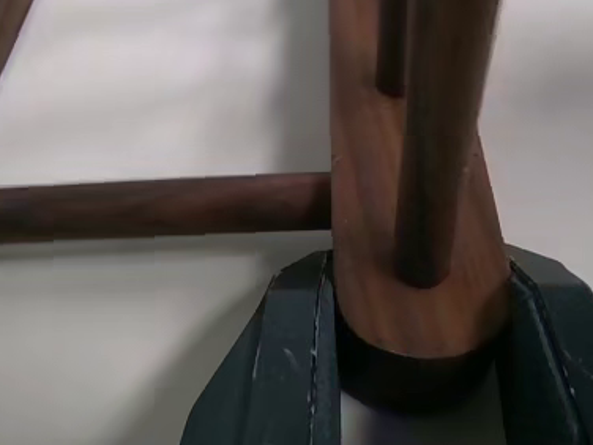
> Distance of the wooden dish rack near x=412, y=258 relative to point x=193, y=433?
around 3 cm
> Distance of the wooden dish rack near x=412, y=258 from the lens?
around 8 cm
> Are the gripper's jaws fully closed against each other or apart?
Apart
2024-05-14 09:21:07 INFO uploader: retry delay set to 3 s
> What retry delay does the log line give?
The retry delay is 3 s.
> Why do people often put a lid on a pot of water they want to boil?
To trap heat and boil faster
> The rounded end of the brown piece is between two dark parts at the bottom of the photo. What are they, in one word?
Fingers
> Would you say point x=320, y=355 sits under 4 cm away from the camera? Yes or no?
no
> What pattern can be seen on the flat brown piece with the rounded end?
It has a natural wood grain with darker streaks.
